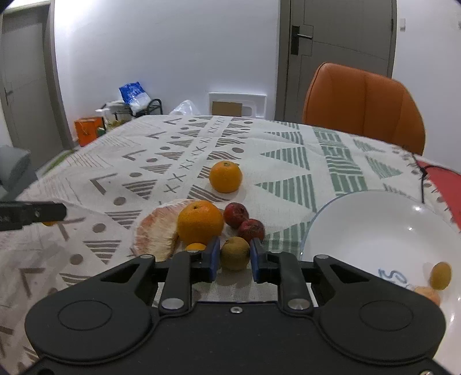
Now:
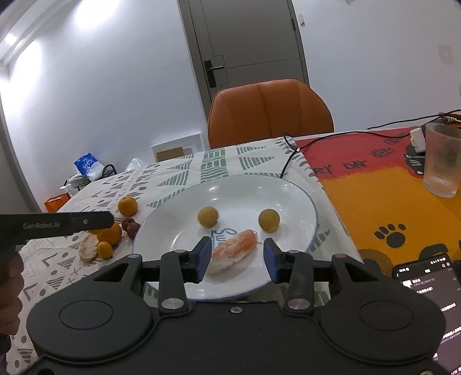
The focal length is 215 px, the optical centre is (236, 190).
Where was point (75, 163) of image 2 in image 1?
[120, 88]
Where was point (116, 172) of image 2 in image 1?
[162, 109]
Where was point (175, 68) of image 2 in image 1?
[259, 22]
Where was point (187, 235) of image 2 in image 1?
hidden
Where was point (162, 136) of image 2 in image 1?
[223, 86]
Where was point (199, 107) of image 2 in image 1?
[272, 70]
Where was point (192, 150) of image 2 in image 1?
[252, 112]
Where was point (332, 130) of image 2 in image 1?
[420, 153]
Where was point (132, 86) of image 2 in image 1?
[206, 26]
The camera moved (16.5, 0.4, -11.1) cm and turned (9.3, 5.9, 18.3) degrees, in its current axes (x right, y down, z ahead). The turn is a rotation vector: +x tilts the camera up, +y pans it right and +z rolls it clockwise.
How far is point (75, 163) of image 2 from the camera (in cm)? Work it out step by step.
Match in image 1: (120, 88)
Lens distortion: too large to triangulate
Estimated depth ~ 157.1 cm
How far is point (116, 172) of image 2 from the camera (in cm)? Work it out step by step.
Match in image 1: (162, 109)
Lens distortion: too large to triangulate
Estimated depth ~ 185.8 cm
